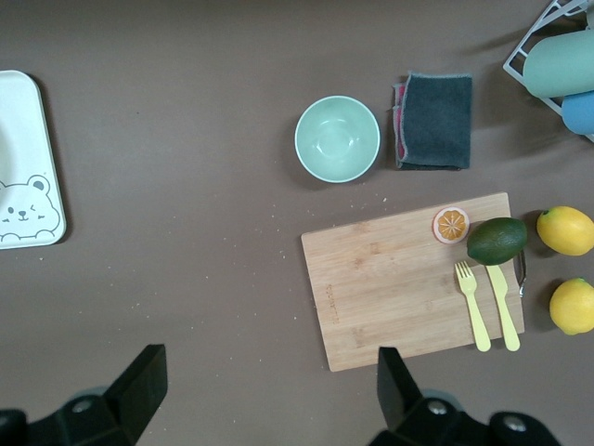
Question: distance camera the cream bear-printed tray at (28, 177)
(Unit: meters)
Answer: about 0.563 meters

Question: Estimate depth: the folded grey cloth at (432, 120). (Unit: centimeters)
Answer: about 53.4 centimeters

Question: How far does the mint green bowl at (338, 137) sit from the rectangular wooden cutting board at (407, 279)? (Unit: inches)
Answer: about 9.8 inches

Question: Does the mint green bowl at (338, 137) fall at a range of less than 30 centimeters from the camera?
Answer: no

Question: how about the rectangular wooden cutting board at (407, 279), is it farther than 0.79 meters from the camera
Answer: no

